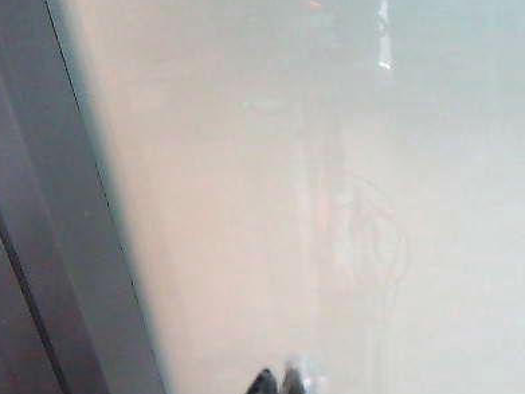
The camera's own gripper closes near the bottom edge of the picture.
If the end effector travels 10 in straight along where it's pointed, does it stop short of the frosted pane seen at (466,199)? (yes/no)
Answer: no
Am I to the right of the grey frame post seen at (23,266), meaning I should slide left? (yes/no)
Answer: yes
Looking down the gripper's axis, how far ahead of the tips is the grey frame post seen at (23,266)? (Unit: inches) Round it. Digits only.
Answer: 8
